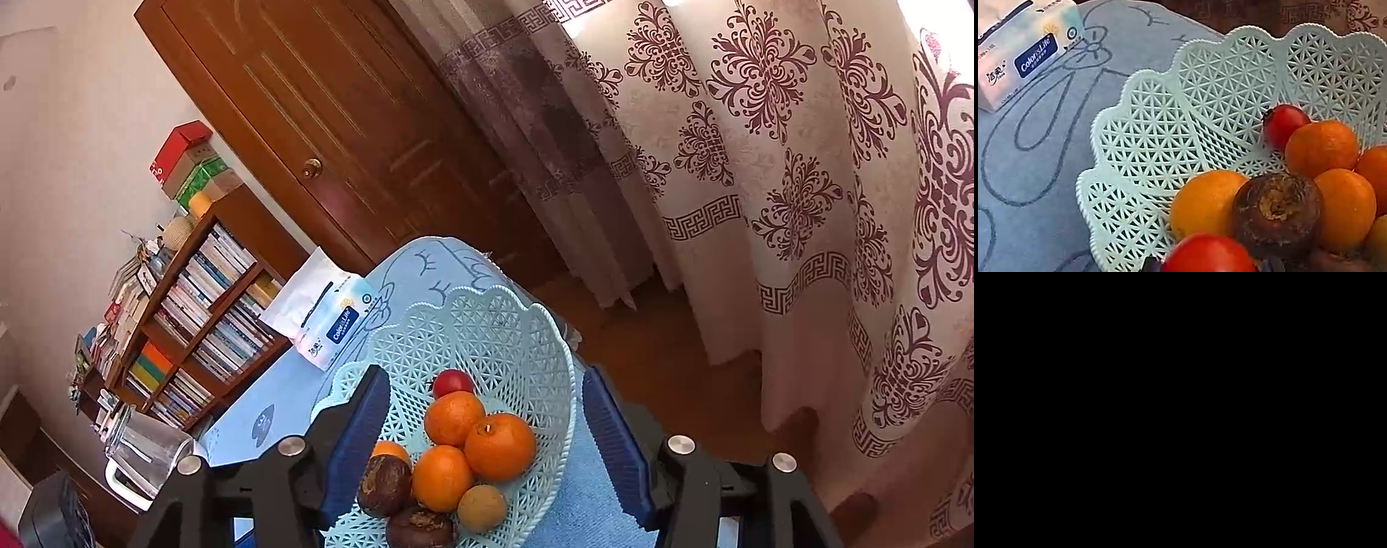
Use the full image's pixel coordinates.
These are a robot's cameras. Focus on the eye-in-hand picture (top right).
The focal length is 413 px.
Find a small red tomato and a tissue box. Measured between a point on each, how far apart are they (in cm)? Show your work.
Small red tomato: at (1284, 124), depth ~ 24.0 cm
Tissue box: at (1003, 51), depth ~ 31.1 cm
Difference across the image ~ 23.3 cm
Depth difference = 31.1 - 24.0 = 7.1 cm
Total distance = sqrt(difference across the image**2 + depth difference**2) = sqrt(23.3**2 + 7.1**2) = 24.4 cm
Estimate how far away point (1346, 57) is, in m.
0.26
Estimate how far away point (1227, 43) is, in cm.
25.7
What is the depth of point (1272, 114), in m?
0.24
